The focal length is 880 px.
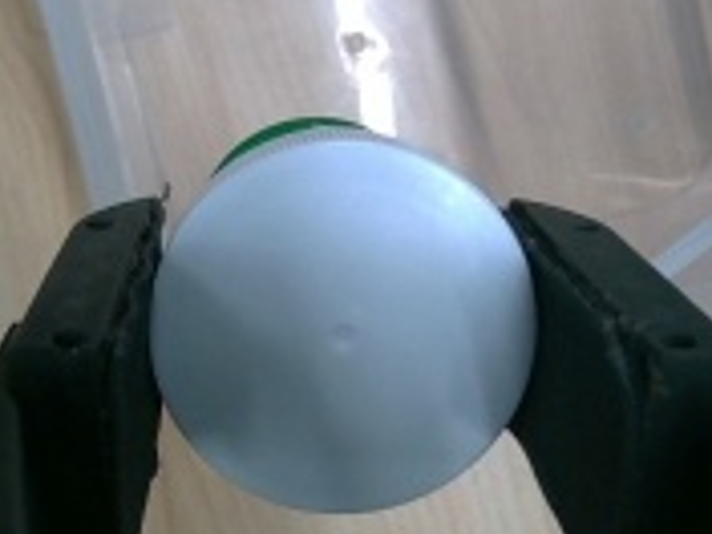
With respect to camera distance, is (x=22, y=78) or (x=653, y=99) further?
(x=653, y=99)

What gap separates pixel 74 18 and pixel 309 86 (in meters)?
0.11

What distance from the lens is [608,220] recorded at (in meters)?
0.29

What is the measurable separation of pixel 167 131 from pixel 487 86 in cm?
10.0

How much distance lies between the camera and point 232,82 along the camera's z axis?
262 mm

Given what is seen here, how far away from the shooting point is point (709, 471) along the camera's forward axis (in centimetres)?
7.7

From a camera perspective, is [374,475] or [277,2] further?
[277,2]

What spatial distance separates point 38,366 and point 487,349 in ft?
0.14

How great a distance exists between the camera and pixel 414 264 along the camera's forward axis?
0.09 metres

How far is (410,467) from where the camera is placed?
89 millimetres

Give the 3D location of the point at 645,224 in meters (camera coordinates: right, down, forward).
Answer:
(0.090, -0.014, 0.290)

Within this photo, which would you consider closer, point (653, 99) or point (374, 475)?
point (374, 475)

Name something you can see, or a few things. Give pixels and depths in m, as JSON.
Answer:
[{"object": "white bottle", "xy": [337, 341], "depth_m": 0.086}]

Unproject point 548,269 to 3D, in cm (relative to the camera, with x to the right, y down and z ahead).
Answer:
(1.9, 0.0, 9.0)

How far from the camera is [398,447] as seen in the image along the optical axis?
0.291 ft

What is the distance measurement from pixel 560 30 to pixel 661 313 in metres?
0.22

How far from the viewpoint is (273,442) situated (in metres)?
0.09

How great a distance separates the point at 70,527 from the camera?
2.95 inches
